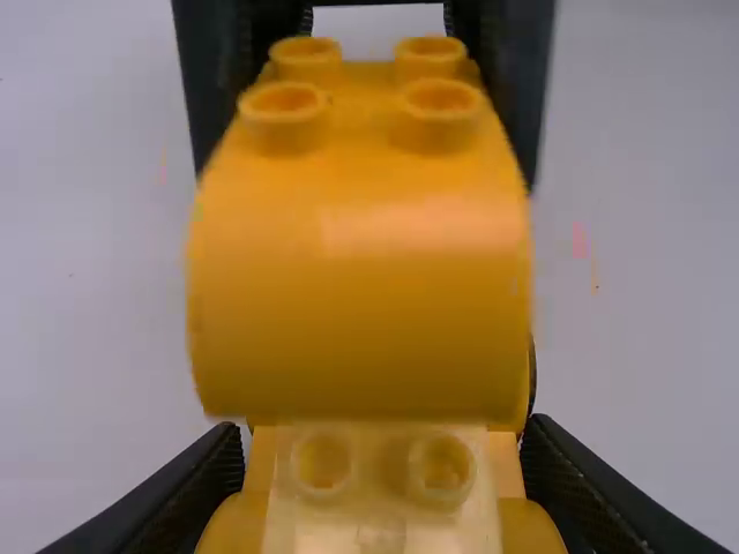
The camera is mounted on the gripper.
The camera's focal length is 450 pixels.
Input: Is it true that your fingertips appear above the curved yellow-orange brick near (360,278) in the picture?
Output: no
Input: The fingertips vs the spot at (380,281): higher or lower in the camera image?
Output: lower
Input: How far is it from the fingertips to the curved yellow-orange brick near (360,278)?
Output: ~6.4 cm
